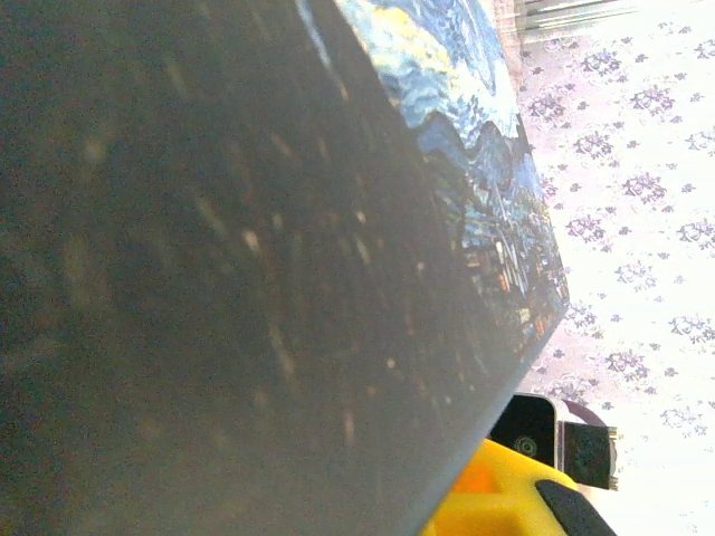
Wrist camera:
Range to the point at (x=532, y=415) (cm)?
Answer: About 17.7 cm.
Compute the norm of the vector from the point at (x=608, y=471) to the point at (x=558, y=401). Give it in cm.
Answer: About 2.9 cm.
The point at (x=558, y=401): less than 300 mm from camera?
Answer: Yes.
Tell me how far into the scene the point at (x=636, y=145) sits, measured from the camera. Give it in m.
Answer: About 0.580 m.
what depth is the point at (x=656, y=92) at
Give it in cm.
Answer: About 57.4 cm.
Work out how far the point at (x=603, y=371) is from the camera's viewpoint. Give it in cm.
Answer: About 57.6 cm.
